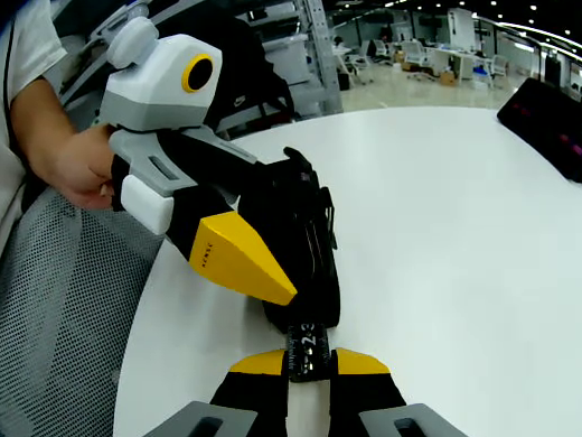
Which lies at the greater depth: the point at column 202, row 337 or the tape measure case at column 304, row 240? The point at column 202, row 337 is further away.
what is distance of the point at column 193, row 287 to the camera Somewhere near 19.5 cm.
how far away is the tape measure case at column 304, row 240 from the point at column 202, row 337 About 11.5 cm, straight-line.
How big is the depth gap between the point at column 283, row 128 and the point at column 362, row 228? My estimate is 24.2 cm.
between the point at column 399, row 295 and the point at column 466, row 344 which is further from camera The point at column 399, row 295, by depth.
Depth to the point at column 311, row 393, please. About 11.1 cm.
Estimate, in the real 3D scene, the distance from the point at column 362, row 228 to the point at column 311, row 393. It's about 13.7 cm.
